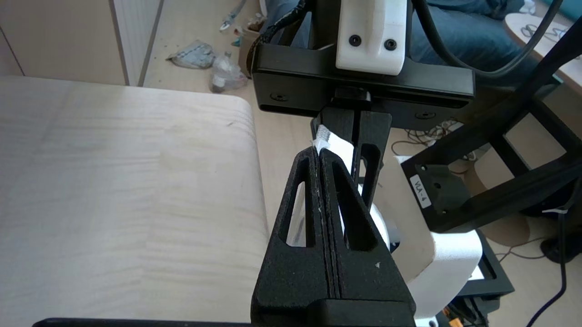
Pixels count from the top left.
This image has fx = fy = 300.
**Would you say the spot at pixel (66, 230) sits under 20 centimetres away from the camera? Reply YES or NO.**
NO

**Which is nearer to the camera, would you say: the spot at pixel (289, 136) or the spot at pixel (93, 298)?**
the spot at pixel (93, 298)

**Depth to the spot at pixel (57, 19), please. A rough figure will do.**
35 centimetres

**Say whether the spot at pixel (47, 163) is located less than 10 centimetres from the camera that shot this. Reply YES or NO.**
NO

**Camera-to-spot at pixel (82, 198) range? A rough figure will do.**
30 centimetres

**Depth estimate for the spot at pixel (427, 229), please. A rough figure will do.**
30 centimetres

